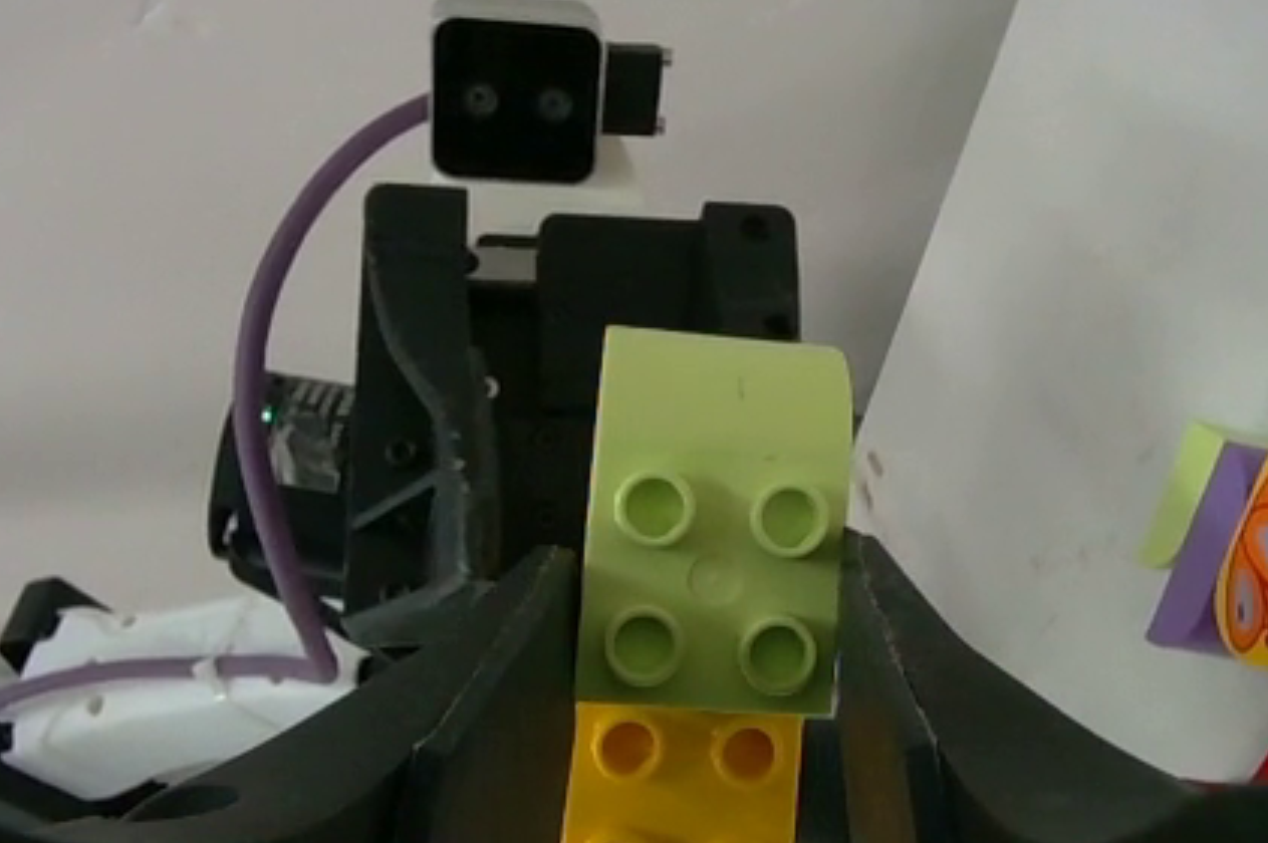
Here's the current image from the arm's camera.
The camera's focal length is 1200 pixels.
Hey, can you tell me if the small green brick at pixel column 724, row 438 is narrower than 1.4 cm? No
Please state whether the purple block at pixel column 1185, row 612 is down or up from the small green brick at pixel column 724, row 438 in the image frame. Down
Suppose the purple block at pixel column 1185, row 612 doesn't move. Would the small green brick at pixel column 724, row 438 have to travel farther from the camera or closer to the camera to reach it? Farther
To reach the purple block at pixel column 1185, row 612, does the small green brick at pixel column 724, row 438 need to go left or right, judging by the image? Right
